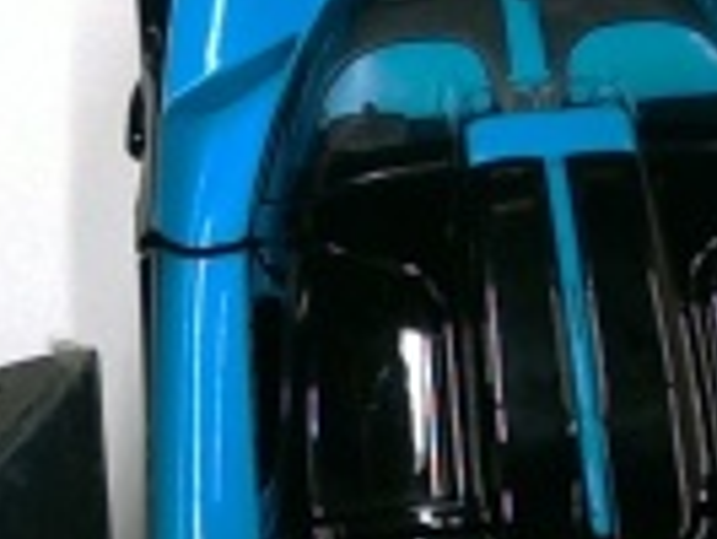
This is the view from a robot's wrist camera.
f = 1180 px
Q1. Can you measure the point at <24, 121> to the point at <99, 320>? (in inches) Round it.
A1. 1 inch

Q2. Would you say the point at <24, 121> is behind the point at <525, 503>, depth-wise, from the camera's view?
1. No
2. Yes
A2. 2

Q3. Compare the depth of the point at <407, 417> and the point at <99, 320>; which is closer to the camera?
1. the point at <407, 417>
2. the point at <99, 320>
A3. 1

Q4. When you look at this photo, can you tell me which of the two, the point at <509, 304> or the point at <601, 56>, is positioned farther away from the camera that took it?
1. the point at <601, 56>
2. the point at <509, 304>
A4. 1

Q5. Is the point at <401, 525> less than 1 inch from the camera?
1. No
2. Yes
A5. 1

